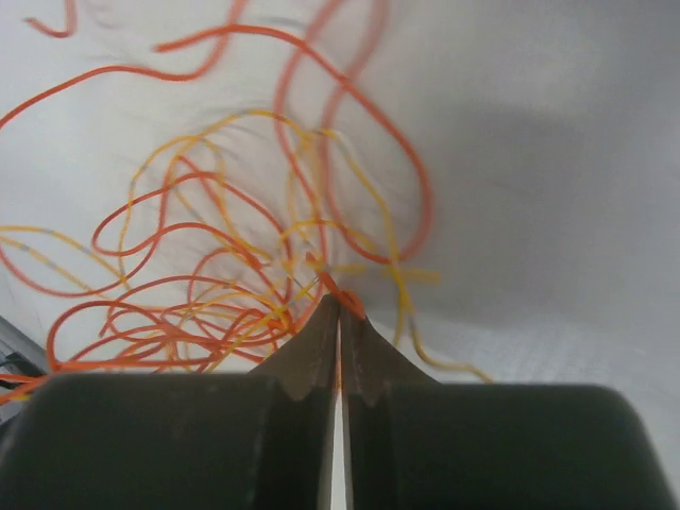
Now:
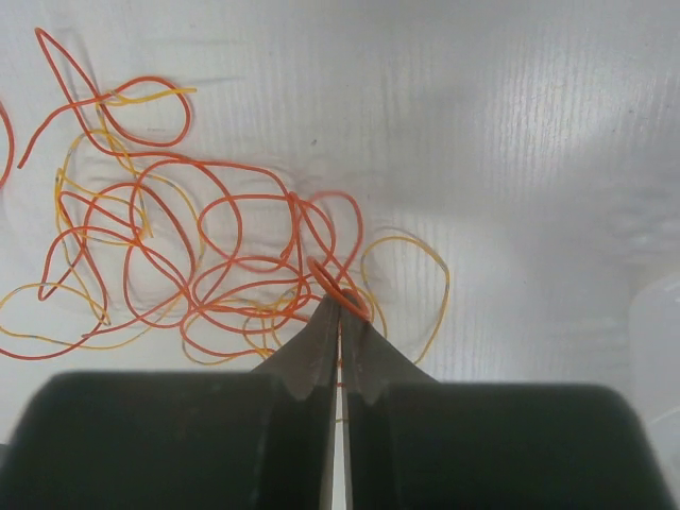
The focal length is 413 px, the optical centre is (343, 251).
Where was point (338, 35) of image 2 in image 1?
out of view
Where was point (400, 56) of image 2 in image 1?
out of view
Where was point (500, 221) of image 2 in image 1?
out of view
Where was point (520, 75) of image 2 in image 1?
out of view
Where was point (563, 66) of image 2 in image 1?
out of view
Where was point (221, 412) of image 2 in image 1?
on the gripper
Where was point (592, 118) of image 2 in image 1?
out of view
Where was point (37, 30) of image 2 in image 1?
out of view
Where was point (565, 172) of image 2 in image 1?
out of view
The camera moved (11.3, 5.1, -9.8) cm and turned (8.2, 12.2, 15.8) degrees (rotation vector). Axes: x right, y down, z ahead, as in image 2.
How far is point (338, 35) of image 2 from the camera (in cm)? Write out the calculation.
Match in image 1: out of view, so can't triangulate
Estimated depth ≈ 18.0 cm
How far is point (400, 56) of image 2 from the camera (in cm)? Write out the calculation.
Match in image 1: out of view, so can't triangulate
Estimated depth ≈ 17.8 cm
